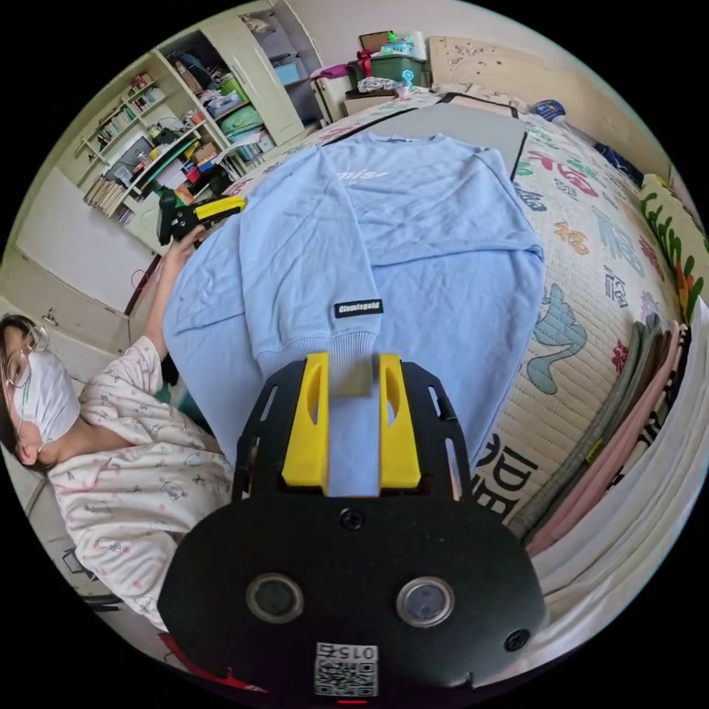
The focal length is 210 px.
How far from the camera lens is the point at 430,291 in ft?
0.767

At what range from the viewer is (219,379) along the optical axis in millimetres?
291

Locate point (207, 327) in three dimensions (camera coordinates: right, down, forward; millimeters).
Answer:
(-267, -66, 323)

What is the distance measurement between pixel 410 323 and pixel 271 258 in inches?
9.71

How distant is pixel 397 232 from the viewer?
261 millimetres

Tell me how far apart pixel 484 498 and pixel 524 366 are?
16.0 centimetres

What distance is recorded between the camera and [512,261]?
21.9 centimetres

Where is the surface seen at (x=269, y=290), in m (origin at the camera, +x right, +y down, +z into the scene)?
(-0.128, -0.108, 0.286)

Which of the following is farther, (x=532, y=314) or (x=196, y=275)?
(x=196, y=275)

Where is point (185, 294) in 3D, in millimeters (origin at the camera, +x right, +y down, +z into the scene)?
(-369, -151, 354)

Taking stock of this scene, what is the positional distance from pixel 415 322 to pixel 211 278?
1.258 feet

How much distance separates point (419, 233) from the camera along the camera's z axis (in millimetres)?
253

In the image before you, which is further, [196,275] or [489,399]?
[196,275]

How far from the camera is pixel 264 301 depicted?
11.11 inches

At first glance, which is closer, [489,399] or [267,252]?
[489,399]

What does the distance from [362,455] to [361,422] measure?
0.036 meters

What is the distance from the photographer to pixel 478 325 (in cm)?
21.6

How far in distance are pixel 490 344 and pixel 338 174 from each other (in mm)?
459

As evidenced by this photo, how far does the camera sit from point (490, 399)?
0.200 m

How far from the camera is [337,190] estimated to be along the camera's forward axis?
1.019 ft

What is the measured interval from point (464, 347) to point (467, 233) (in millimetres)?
169
